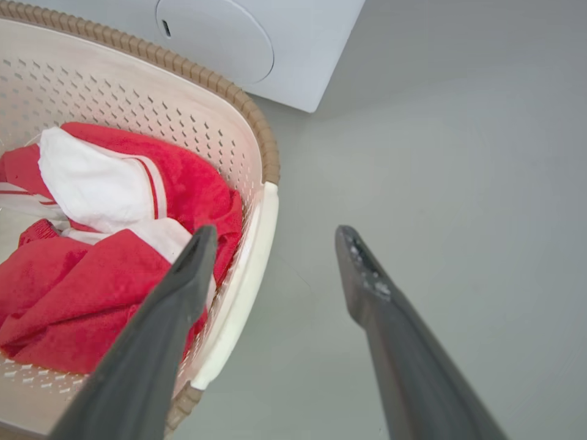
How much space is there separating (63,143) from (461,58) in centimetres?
57.2

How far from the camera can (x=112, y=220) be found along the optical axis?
278 millimetres

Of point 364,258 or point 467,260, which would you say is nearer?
point 364,258

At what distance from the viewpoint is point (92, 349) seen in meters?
0.221

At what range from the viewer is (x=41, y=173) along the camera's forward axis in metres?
0.278

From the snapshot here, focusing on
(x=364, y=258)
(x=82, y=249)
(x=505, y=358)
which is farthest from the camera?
(x=505, y=358)

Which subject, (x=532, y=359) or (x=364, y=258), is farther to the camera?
(x=532, y=359)

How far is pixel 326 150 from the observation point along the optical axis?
40.3cm

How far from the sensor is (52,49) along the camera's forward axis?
0.216 meters

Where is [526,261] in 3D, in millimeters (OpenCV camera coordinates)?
(317, 56, 423)

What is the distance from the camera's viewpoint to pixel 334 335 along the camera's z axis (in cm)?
34.9

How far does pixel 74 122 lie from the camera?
29.5cm

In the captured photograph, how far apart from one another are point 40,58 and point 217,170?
175 mm

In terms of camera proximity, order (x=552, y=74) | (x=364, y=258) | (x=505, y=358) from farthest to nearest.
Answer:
(x=552, y=74)
(x=505, y=358)
(x=364, y=258)

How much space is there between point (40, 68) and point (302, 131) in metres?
0.286

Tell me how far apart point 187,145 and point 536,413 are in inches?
20.31

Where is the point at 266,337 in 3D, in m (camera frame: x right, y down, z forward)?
(-0.030, 0.131, 0.334)

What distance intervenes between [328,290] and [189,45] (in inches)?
12.17

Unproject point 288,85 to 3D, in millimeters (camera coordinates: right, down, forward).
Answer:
(-5, -148, 324)

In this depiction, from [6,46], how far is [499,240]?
580 mm

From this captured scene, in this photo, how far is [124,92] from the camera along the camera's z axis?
0.247 meters

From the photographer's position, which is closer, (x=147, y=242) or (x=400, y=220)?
(x=147, y=242)

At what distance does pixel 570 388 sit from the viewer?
39.1 cm
